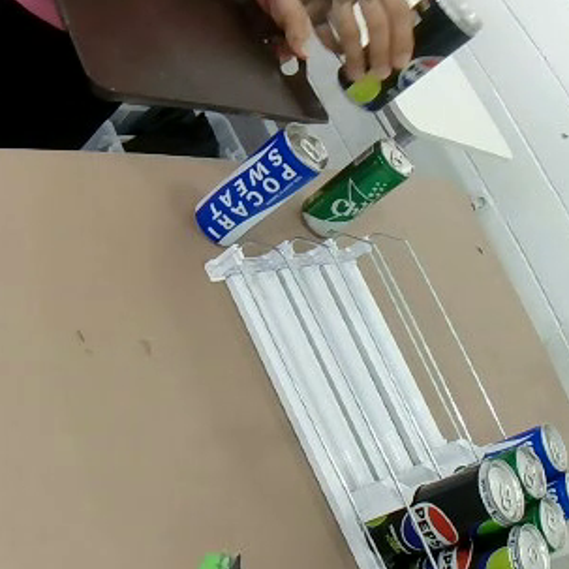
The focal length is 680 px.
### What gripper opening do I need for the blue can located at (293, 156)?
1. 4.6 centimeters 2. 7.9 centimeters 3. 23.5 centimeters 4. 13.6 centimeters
1.

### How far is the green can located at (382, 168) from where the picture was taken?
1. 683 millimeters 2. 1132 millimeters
1.

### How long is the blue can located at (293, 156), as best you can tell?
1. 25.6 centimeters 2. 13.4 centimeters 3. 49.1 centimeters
2.

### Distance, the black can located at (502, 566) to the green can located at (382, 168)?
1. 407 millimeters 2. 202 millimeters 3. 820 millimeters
1.

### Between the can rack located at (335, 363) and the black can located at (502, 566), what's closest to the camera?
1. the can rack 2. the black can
2.

